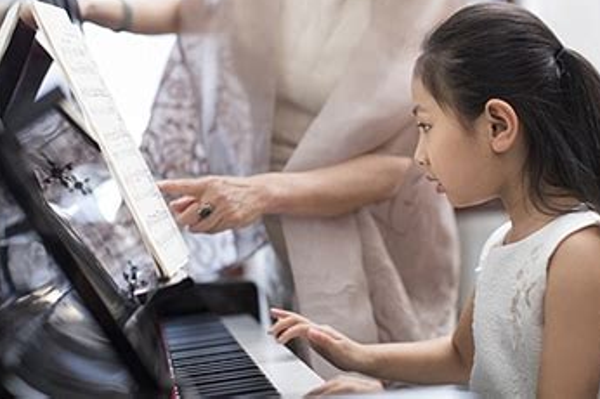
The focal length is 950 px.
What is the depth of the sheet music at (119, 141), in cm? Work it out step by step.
Edges: (43, 3), (183, 277)
Physical size ~ 29.4 cm
Size in pixels = sqrt((183 - 43)**2 + (277 - 3)**2) = 308 px
Depth = focal length * physical size / size in pixels = 950 * 29.4 / 308 = 90.7 cm
